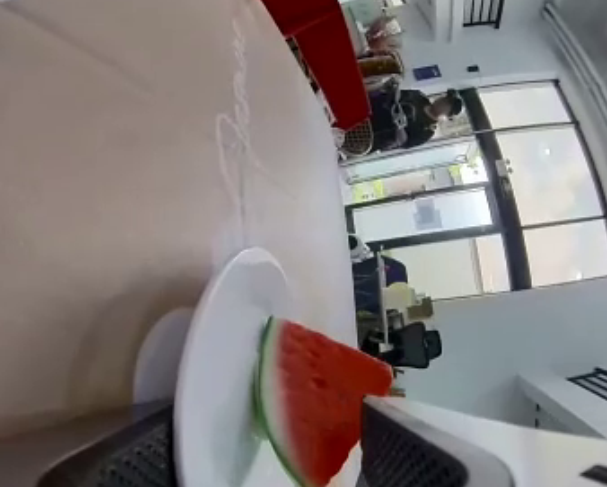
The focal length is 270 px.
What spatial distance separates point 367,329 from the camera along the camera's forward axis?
3.126 meters

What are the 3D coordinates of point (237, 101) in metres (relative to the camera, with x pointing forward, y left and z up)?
(0.179, 0.045, 0.101)

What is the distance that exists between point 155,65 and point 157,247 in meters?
0.087

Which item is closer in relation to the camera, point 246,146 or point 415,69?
point 246,146

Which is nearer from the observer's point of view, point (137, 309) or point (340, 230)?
point (137, 309)

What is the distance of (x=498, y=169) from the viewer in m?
3.722

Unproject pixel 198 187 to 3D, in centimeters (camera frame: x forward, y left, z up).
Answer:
(12.8, 5.1, 2.8)

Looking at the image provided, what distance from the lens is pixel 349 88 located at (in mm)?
1224

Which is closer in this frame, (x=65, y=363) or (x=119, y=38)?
(x=65, y=363)

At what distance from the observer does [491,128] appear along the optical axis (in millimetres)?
3833

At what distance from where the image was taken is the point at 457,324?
3.378 metres

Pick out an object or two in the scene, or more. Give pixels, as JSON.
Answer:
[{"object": "watermelon", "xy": [313, 405]}]

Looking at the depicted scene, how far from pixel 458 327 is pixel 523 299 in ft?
3.294

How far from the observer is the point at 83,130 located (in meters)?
0.071

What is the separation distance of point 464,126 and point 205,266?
5095 mm

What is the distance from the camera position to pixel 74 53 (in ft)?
0.219

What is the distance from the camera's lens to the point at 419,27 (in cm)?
418.7

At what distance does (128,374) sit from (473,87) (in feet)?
18.303
